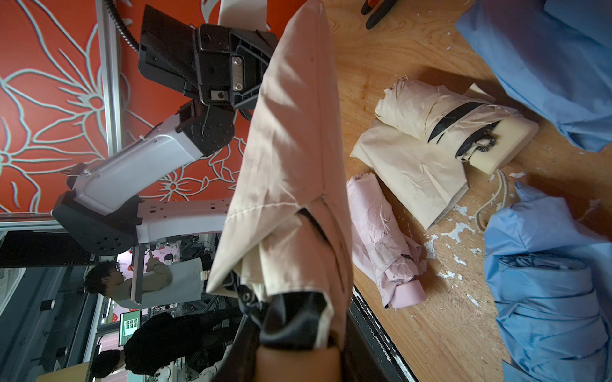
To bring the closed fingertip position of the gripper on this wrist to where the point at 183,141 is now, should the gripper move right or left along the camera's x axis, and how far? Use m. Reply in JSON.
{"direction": "left", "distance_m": 0.162}

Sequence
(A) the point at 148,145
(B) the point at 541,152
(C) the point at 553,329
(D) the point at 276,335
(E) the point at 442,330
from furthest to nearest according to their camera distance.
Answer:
1. (A) the point at 148,145
2. (E) the point at 442,330
3. (B) the point at 541,152
4. (C) the point at 553,329
5. (D) the point at 276,335

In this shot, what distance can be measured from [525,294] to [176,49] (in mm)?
392

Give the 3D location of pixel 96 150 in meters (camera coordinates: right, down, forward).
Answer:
(-0.547, -0.090, 0.576)

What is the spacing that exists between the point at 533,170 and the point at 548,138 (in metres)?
0.029

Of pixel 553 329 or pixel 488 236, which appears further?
pixel 488 236

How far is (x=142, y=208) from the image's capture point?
37.9cm

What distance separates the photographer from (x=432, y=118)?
24.3 centimetres

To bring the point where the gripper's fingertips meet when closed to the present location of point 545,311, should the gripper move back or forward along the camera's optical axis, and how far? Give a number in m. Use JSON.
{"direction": "forward", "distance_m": 0.069}

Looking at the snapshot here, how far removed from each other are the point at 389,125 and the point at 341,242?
11.18 inches

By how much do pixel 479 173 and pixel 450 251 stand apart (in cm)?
9.4

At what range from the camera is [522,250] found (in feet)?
0.606

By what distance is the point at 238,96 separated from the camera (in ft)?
0.750

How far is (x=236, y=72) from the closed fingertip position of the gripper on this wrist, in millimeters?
212

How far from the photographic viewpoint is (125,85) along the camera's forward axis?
528mm

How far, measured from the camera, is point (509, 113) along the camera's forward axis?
200mm

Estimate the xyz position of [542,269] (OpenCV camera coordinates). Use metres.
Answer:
(0.192, 0.061, 0.169)

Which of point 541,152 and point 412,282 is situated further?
point 412,282

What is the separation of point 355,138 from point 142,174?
14.04 inches

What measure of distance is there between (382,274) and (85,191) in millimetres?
437

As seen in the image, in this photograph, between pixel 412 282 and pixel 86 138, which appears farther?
pixel 86 138

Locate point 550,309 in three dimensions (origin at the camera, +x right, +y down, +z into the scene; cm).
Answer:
(19.0, 8.7, 16.2)

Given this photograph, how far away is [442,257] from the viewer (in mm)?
275

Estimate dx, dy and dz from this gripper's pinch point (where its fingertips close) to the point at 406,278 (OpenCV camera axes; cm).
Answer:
(13.6, 5.8, 17.6)

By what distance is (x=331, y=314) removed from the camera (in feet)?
0.204

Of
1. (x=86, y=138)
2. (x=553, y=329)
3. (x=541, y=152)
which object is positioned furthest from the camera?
(x=86, y=138)

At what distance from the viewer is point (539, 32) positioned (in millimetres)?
192
